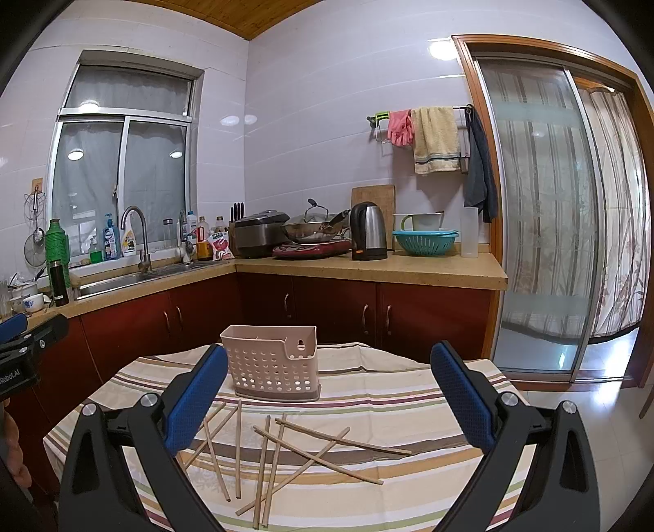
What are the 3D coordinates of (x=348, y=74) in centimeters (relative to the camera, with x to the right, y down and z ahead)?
(12.6, -128.4, 121.2)

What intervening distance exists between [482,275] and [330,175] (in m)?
1.118

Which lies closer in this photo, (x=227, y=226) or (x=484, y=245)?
(x=484, y=245)

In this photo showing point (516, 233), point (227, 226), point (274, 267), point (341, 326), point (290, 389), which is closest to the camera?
point (290, 389)

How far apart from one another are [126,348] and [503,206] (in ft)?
5.757

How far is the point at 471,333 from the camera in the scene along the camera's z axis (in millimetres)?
670

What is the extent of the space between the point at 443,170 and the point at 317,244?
2.263 feet

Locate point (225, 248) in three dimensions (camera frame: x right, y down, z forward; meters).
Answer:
(-0.605, -0.165, 1.378)

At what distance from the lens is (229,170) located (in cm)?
171.8

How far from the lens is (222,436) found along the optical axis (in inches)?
13.83

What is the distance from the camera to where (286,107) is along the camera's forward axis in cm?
150.6

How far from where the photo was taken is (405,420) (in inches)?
15.05

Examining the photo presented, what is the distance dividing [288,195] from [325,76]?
2.970 ft

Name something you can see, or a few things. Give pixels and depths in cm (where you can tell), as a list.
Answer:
- kettle (368, 231): 95.8 cm
- teal colander (425, 242): 96.6 cm
- sliding glass door (543, 221)
- holder (271, 364): 44.4 cm

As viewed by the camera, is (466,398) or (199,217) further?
(199,217)

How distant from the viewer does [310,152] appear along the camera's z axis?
148.6cm

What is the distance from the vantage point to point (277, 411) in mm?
430

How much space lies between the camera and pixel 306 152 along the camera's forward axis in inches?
58.93
